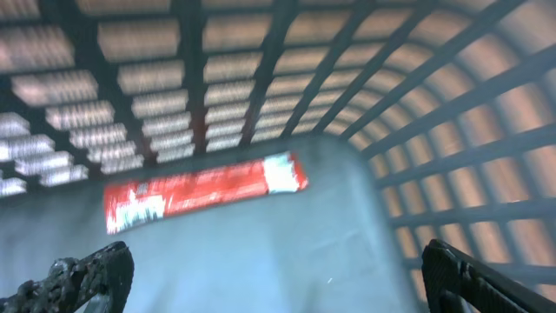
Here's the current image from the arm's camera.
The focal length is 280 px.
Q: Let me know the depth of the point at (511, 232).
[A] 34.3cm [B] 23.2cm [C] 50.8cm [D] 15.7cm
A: D
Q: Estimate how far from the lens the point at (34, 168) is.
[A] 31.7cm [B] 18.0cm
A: B
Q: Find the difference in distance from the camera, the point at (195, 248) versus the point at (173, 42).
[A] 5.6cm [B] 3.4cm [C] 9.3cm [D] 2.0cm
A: C
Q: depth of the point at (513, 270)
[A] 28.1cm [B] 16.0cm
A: B
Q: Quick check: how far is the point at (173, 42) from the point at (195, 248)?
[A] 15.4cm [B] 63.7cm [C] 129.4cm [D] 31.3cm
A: A
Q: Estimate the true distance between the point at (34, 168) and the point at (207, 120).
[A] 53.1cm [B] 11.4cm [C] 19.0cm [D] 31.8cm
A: B
